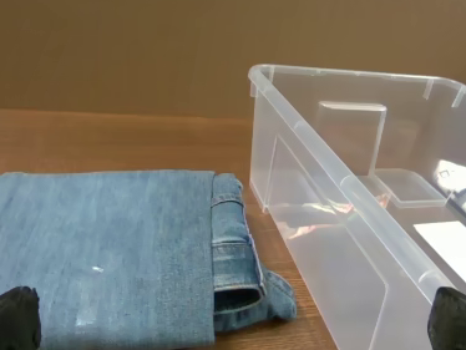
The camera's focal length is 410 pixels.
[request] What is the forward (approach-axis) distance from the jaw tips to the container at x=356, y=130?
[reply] around 15.3 inches
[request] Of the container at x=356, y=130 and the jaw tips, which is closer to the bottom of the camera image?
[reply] the jaw tips
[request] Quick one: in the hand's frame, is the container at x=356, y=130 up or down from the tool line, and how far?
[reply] down 4.2 inches
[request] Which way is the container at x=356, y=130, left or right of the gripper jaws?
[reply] right
